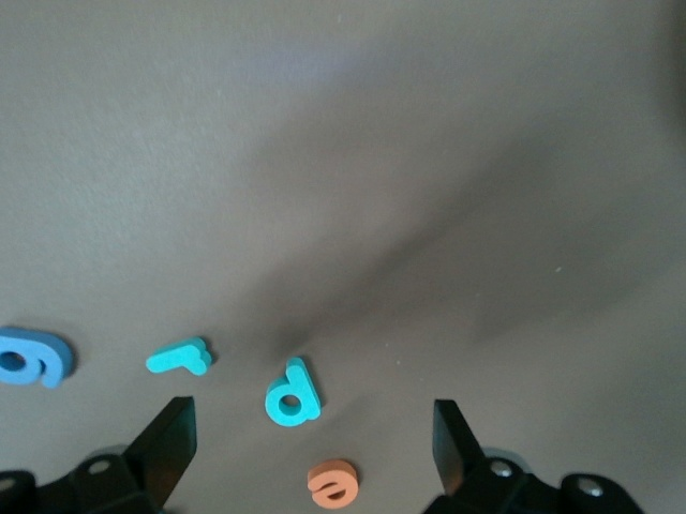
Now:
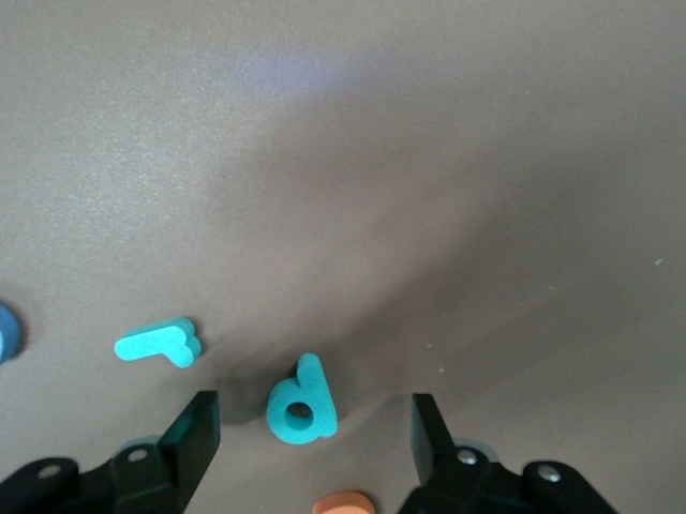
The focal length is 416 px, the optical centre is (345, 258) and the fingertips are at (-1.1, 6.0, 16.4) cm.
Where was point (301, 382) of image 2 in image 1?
[290, 380]
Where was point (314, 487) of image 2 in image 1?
[305, 458]
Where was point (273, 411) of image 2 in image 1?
[270, 402]
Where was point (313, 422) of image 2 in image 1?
[301, 409]
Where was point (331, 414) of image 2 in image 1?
[315, 403]
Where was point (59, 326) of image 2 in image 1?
[102, 349]
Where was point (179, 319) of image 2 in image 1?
[194, 339]
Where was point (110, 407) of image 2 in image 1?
[145, 408]
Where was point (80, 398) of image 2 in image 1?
[122, 403]
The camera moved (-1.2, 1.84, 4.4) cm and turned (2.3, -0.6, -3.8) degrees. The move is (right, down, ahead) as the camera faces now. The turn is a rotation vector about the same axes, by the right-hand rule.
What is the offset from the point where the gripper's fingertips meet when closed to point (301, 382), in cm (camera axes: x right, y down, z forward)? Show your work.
In image 1: (290, 380)
Lens distortion: small
With the camera's turn undone = (290, 380) rotated by (-2.3, 0.6, 3.8) degrees = (285, 394)
Parallax in x = 285 - 301 = -16 px
Pixels from centre = 285 - 345 = -60 px
Depth = (focal length * move right - pixels from centre * move ahead) / parallax = (416 * (-1.2) - (-60) * 4.4) / (-16) = (-499.2 - (-264)) / (-16) = -235.2 / (-16) = 14.7 cm
Right of the camera = (x - centre x) * depth / focal length = (301 - 345) * 14.7 / 416 = -1.6 cm
Down from the camera = (y - centre y) * depth / focal length = (382 - 258) * 14.7 / 416 = 4.4 cm
Offset = (right, down, depth) - fingertips = (-1.6, 4.4, 14.7) - (-1.1, 6.0, 16.4) = (-0.5, -1.6, -1.7) cm
Is that point where the fingertips would close? maybe
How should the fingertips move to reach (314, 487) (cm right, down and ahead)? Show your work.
In image 1: (305, 458)
Lens distortion: small, but the shift is too small to rely on once the turn is undone
Estimated depth ~ 16.8 cm
Right of the camera ~ -1.3 cm
Down from the camera ~ 9.4 cm
Offset = (right, down, depth) - fingertips = (-1.3, 9.4, 16.8) - (-1.1, 6.0, 16.4) = (-0.2, 3.4, 0.4) cm
Is that point where the fingertips would close? no
